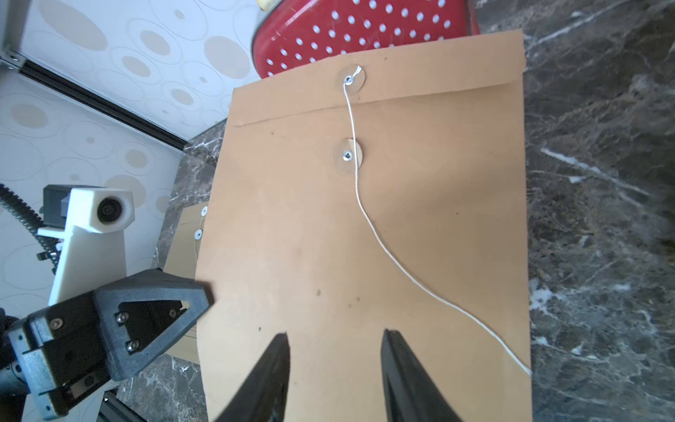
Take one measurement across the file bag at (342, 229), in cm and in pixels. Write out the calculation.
Real size ≈ 22.7 cm
Edges: (203, 233), (527, 226)
Size in the image = sqrt((527 - 203)^2 + (233 - 226)^2) = 324 px
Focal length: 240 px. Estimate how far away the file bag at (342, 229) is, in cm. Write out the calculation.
Distance from the camera = focal length * real size / size in the image = 240 * 22.7 / 324 = 16.8 cm
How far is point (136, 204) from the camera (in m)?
0.758
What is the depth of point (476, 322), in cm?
12.7
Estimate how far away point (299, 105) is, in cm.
19.9
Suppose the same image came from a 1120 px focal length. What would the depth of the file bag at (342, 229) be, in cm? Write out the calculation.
Distance from the camera = focal length * real size / size in the image = 1120 * 22.7 / 324 = 78.5 cm
